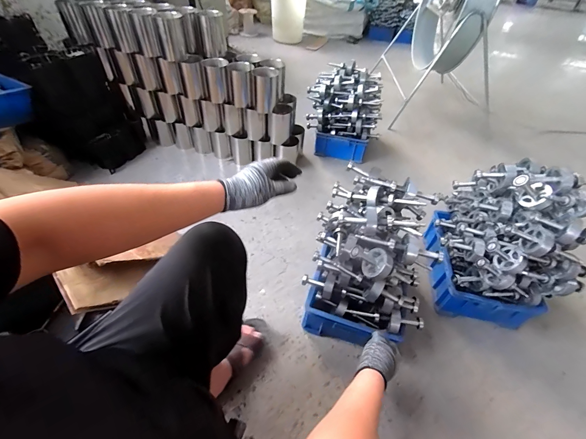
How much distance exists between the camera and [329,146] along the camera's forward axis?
5.311ft

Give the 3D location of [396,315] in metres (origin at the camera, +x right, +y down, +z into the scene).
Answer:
(0.291, 0.271, 0.812)

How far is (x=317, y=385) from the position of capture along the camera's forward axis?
840 millimetres

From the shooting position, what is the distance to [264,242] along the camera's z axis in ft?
3.93

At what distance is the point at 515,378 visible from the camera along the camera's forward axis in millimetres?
889

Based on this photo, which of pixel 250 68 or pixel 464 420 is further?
pixel 250 68

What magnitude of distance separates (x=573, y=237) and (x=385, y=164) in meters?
0.97

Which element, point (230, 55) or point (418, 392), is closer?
point (418, 392)

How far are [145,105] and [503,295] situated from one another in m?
1.77

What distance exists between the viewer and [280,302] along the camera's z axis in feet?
3.31

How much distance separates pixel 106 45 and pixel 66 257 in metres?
1.44

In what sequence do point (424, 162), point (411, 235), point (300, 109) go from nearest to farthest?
point (411, 235) < point (424, 162) < point (300, 109)

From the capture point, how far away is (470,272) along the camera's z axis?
0.96 meters

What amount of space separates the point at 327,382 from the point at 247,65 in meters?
1.31

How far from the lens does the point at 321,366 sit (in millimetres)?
883

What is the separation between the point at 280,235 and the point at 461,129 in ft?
5.03

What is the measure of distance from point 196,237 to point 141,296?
13.0cm

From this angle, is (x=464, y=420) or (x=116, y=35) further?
(x=116, y=35)

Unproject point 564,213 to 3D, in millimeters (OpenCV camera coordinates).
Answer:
(761, -17, 806)

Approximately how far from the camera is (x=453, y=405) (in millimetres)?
834

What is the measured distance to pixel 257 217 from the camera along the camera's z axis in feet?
4.24

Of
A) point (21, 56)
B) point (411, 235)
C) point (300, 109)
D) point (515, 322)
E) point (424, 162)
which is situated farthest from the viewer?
point (300, 109)

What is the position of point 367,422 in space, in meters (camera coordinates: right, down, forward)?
(0.107, 0.292, 0.412)
